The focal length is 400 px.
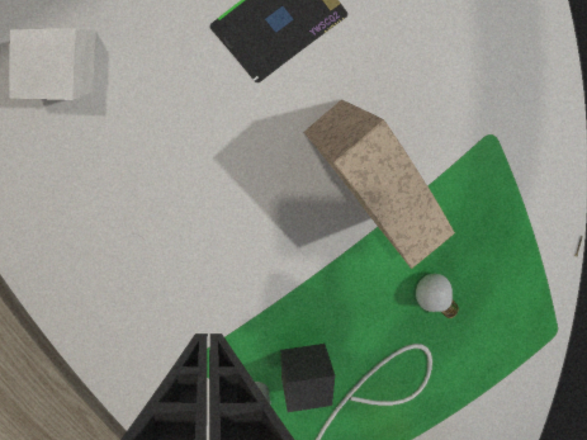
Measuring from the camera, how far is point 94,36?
9.20 inches

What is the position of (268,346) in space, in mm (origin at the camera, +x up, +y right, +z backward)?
(-121, -21, -375)

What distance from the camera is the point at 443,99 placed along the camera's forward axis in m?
0.305

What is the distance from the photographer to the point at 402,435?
1.606ft

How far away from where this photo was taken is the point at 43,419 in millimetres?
429

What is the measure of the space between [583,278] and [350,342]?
2.482 feet

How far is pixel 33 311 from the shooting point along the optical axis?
0.316 metres

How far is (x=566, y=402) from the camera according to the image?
94.9 centimetres

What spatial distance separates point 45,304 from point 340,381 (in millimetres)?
312

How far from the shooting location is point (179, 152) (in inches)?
11.18

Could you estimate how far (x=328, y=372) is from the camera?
350 mm

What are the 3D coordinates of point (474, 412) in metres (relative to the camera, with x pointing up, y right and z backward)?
(-0.268, 0.275, -0.504)
